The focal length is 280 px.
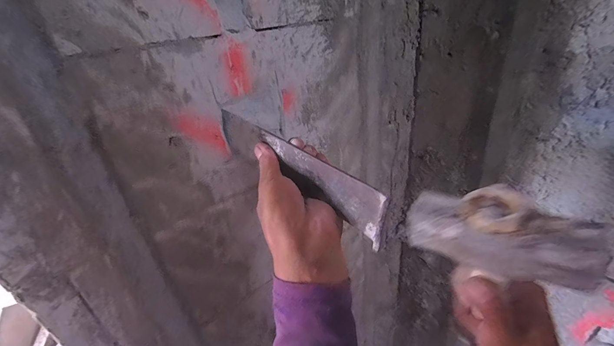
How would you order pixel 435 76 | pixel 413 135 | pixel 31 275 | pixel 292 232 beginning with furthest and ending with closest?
pixel 413 135 > pixel 435 76 > pixel 31 275 > pixel 292 232

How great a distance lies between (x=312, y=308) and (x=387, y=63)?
1.410 ft

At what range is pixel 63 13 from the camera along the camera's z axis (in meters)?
0.240

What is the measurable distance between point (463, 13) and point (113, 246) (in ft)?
1.937

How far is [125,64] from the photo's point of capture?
0.279 metres

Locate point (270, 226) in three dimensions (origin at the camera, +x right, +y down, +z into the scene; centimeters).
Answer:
(-3.1, 4.6, 24.6)

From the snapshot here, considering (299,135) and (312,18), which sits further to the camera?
(299,135)

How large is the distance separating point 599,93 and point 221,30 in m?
0.480

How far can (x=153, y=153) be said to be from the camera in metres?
0.322

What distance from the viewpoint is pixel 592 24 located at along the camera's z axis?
0.347 meters

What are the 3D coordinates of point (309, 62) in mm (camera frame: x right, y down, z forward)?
(4, -159, 409)

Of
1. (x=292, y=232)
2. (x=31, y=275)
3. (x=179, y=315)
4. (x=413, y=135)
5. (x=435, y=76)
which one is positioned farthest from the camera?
(x=413, y=135)

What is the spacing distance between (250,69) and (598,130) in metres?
0.467

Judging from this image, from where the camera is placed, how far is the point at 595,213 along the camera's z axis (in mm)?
414

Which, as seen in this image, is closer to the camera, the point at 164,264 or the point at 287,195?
the point at 287,195

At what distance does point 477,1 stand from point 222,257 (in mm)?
547

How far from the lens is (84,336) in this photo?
344 millimetres

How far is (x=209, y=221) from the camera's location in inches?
15.71

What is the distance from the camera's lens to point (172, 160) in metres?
0.339

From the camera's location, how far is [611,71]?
351mm

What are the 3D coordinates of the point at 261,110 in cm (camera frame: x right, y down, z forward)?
(-6.3, -8.7, 39.7)

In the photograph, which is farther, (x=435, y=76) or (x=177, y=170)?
(x=435, y=76)

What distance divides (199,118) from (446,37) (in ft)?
1.391
